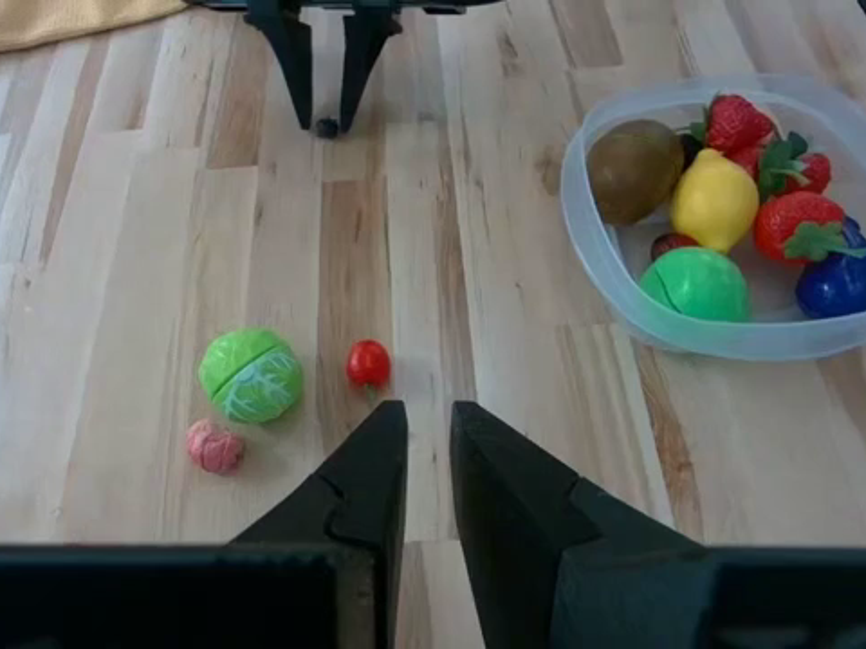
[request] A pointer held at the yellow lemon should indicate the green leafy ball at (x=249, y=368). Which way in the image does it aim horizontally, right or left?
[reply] Left
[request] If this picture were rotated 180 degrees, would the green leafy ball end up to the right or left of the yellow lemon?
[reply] Right
